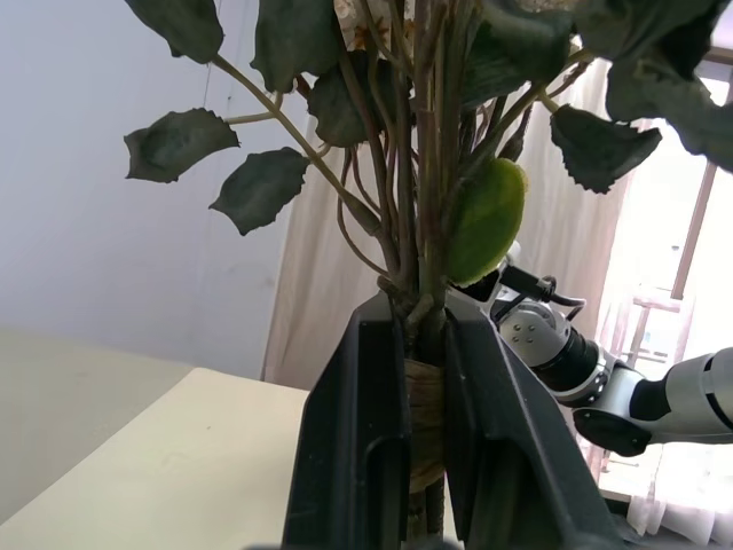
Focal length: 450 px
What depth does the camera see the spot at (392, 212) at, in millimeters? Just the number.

89

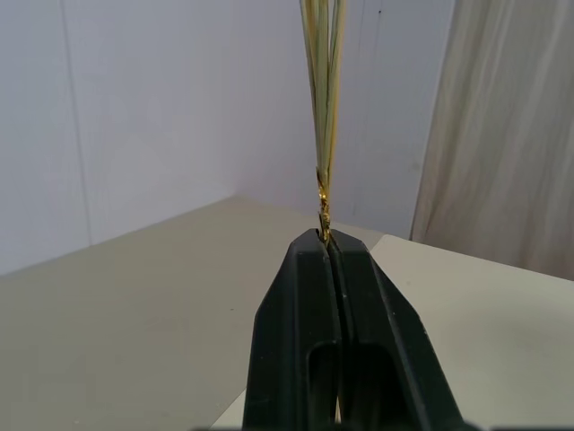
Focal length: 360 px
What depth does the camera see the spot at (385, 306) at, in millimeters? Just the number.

65

